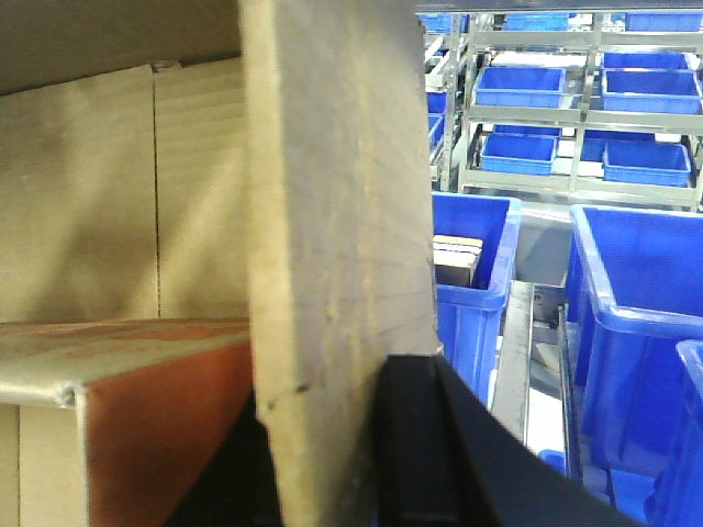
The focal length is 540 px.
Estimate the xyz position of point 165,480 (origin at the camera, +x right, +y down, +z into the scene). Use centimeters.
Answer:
(-4.0, 5.2, 11.9)

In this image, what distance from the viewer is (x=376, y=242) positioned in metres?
0.116

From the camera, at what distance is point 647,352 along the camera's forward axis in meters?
0.473

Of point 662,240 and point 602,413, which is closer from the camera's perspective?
point 602,413

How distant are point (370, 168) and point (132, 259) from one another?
0.739 feet

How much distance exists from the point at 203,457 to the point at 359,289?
66mm

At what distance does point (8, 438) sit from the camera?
25.7 centimetres

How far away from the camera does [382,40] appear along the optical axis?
0.435ft

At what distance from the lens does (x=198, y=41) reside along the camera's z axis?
10.44 inches

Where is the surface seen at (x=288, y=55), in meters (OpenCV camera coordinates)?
(-0.008, -0.025, 0.073)

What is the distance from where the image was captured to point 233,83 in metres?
0.283

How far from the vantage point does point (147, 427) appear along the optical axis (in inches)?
4.59

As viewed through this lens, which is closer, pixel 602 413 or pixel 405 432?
pixel 405 432

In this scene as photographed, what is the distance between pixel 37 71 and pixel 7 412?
0.592ft

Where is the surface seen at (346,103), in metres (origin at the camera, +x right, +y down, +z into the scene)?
(-0.001, -0.026, 0.099)

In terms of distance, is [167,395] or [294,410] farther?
[167,395]

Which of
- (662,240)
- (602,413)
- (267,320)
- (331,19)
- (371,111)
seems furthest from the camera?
(662,240)

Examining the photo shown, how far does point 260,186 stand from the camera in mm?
68

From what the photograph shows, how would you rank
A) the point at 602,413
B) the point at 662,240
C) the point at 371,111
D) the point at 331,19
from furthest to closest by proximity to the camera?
the point at 662,240, the point at 602,413, the point at 371,111, the point at 331,19

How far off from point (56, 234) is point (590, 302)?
48.6cm

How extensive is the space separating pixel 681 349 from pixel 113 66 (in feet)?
1.490

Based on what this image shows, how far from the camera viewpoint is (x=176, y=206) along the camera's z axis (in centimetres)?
29.2

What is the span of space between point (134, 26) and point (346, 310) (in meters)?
0.222
